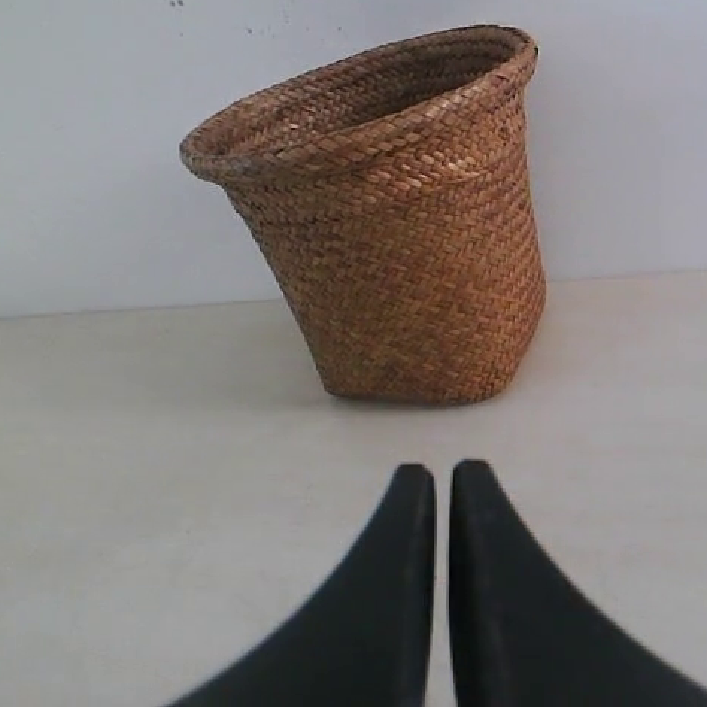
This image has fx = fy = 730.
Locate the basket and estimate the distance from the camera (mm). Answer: (385, 217), 466mm
